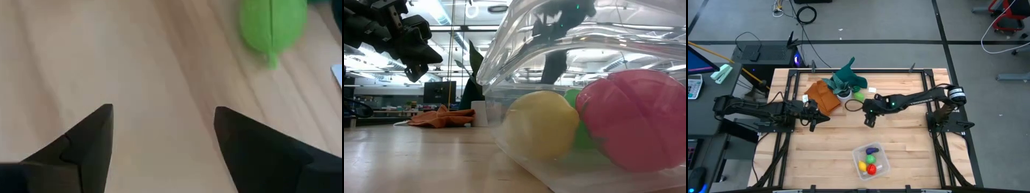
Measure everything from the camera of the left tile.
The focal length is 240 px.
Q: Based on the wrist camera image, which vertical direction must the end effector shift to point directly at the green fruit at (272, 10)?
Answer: Up, in the image.
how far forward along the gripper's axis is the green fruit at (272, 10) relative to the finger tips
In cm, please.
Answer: Something like 9.2 cm.
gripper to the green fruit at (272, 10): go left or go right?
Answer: Right, I think.
